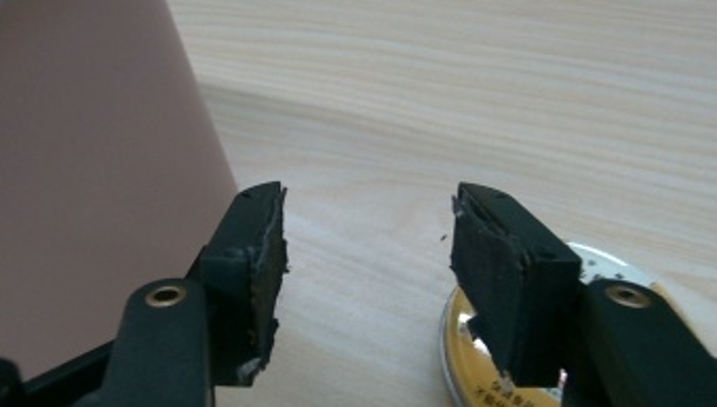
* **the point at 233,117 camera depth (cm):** 23.5
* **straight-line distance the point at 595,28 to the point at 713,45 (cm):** 5.6
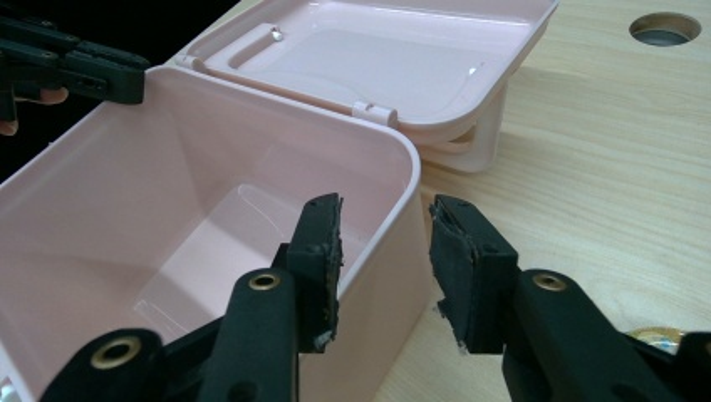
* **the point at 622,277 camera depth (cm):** 21.5
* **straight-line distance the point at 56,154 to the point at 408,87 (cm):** 21.9
